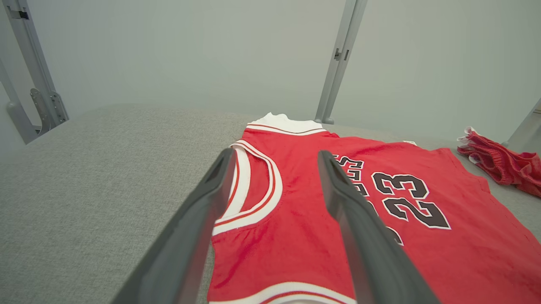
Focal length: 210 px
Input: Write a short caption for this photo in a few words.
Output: Gripper over a red numbered jersey
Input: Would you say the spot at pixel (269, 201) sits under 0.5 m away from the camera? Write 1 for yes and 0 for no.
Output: 1
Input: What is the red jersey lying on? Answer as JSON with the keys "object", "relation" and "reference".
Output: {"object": "red jersey", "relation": "on", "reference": "grey surface"}
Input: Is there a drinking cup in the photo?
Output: No, there's no cup.
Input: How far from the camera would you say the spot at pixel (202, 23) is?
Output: 0.613 m
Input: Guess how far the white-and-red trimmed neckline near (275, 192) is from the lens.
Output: 0.249 m
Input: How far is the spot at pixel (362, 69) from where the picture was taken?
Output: 0.717 m
